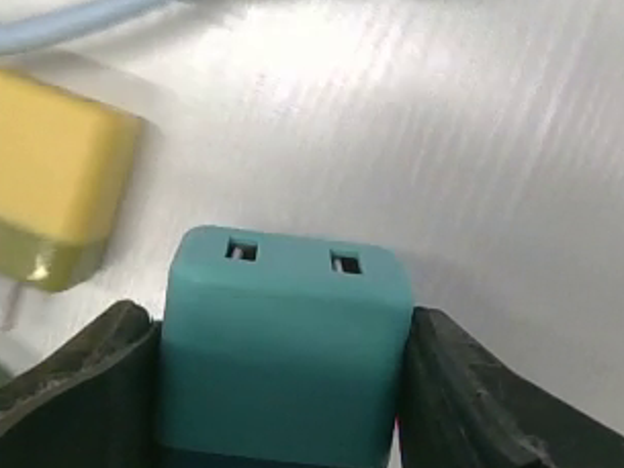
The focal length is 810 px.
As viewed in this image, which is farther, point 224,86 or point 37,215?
point 224,86

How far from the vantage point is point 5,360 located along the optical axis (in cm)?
21.3

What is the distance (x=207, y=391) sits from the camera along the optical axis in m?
0.127

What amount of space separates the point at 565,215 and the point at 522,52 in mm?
41

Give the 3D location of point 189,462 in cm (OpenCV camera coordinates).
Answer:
(-2.0, 3.7, 13.1)

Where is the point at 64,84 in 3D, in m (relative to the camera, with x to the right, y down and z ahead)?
(-0.063, -0.038, 0.202)

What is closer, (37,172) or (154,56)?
(37,172)

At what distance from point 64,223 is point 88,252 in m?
0.011

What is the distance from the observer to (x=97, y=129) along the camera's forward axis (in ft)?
0.583

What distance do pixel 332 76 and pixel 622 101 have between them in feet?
0.231

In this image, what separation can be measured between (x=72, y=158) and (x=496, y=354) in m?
0.114

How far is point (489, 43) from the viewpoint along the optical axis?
0.641ft

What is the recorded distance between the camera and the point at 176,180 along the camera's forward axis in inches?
8.04

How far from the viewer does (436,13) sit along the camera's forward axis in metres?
0.195

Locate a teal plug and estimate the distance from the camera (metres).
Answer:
(281, 407), 0.128 metres

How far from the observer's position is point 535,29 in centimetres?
19.4

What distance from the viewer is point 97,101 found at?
0.600 ft

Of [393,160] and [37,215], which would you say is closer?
[37,215]
